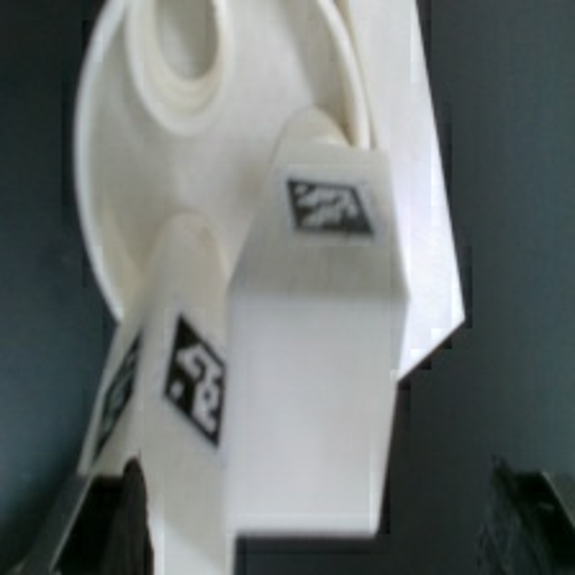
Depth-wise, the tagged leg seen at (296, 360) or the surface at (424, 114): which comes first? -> tagged leg seen at (296, 360)
